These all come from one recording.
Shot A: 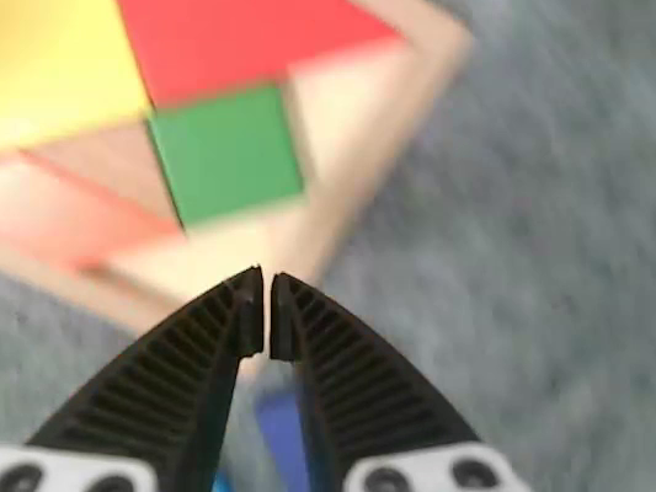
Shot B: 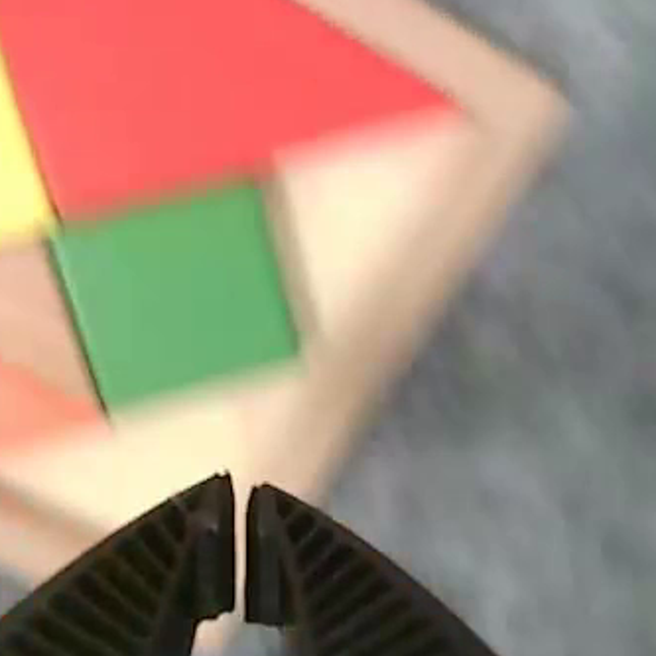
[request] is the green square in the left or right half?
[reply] left
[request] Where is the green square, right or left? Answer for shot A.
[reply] left
